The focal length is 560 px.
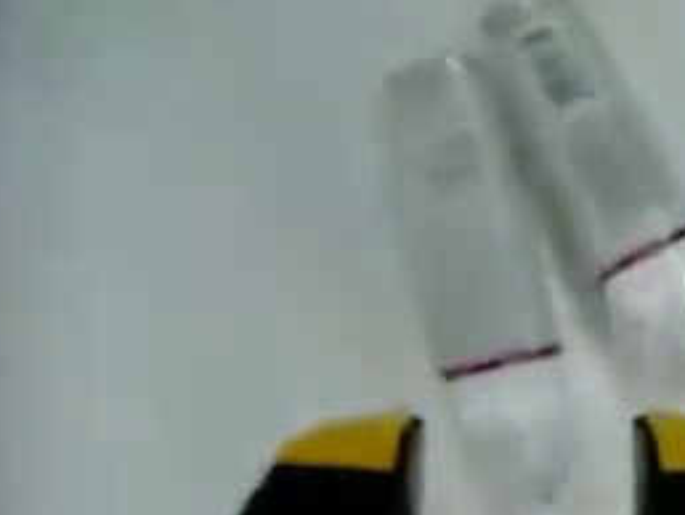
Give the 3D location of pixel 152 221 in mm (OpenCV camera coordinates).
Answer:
(-75, -11, 209)

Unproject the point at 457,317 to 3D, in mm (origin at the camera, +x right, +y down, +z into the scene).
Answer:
(26, 14, 128)

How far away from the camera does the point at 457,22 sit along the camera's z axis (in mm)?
176

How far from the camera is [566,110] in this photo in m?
0.13

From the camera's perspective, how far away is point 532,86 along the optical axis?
137 mm

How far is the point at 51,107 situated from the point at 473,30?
0.23 m

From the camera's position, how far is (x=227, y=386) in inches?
7.02

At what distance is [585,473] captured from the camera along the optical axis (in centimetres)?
12.8

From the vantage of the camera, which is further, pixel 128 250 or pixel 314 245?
pixel 128 250

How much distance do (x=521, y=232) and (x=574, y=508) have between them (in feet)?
0.25

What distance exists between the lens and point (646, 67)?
0.477 feet

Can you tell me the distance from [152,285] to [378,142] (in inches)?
3.93

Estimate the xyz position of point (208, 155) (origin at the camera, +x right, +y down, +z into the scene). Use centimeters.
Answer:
(-5.2, -3.6, 20.5)

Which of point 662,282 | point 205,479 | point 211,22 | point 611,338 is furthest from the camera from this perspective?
point 211,22

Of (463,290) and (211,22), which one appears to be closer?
(463,290)

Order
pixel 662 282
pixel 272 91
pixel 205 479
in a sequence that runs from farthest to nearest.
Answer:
pixel 272 91 > pixel 205 479 > pixel 662 282

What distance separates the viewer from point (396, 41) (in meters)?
0.18

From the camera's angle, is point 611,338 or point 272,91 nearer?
point 611,338

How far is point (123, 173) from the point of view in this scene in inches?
8.81

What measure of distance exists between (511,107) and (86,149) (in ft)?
0.64

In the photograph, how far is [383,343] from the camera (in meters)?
0.16

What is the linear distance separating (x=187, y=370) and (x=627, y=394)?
0.14 meters

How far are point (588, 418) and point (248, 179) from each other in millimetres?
134
